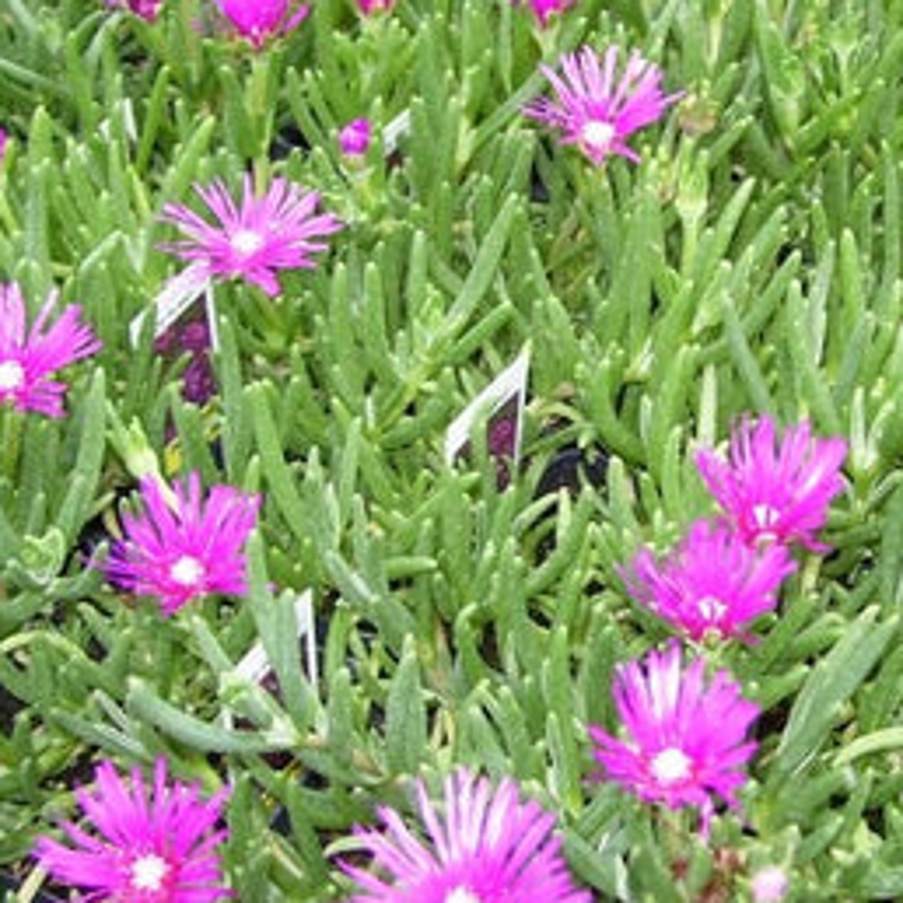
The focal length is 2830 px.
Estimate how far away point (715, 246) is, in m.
0.855
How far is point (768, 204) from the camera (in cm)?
91.0
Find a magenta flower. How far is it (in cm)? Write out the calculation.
Pixel: (253, 232)
Endpoints: (162, 246), (344, 225)
Apparent span = √((344 − 162)² + (246 − 225)²) = 183 px
Actual span ≈ 5.3 cm
Distance from the camera = focal length × actual span ÷ apparent span = 2830 × 5.3 ÷ 183 = 82.0 cm
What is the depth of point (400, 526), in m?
0.786
